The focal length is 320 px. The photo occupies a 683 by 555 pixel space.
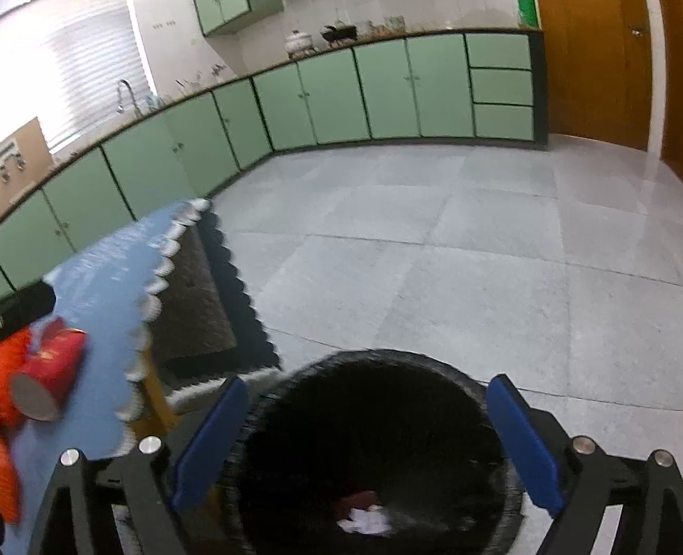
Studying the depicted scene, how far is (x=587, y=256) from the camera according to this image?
0.82 metres

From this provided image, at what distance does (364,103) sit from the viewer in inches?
76.61

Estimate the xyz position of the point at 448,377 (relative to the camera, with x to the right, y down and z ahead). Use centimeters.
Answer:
(12.4, 11.7, 34.7)

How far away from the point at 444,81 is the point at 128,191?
1.98 metres

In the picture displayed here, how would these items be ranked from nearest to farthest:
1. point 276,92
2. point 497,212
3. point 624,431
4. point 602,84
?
point 624,431 < point 497,212 < point 602,84 < point 276,92

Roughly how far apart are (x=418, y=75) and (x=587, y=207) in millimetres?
1257

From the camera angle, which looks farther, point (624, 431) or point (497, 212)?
point (497, 212)

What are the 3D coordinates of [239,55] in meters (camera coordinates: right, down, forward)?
(-1.056, -2.199, 2.519)

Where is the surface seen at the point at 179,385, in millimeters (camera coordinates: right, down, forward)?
(-435, 276, 741)

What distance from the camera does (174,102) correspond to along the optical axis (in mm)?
1681

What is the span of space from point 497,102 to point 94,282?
6.528ft

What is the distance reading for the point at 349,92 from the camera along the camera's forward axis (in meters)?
1.94

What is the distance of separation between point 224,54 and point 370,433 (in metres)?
3.29

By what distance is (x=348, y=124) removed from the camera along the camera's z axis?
210.2cm

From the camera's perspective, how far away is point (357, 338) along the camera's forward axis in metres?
0.82

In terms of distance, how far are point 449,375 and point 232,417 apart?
1.018ft

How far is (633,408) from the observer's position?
432 mm

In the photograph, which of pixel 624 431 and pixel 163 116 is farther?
pixel 163 116

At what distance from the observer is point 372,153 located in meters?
1.99

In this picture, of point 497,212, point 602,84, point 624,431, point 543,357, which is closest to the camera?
point 624,431

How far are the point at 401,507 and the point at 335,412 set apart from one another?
0.23 m

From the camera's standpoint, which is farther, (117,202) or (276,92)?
(276,92)

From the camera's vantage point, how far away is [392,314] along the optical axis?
86.2cm
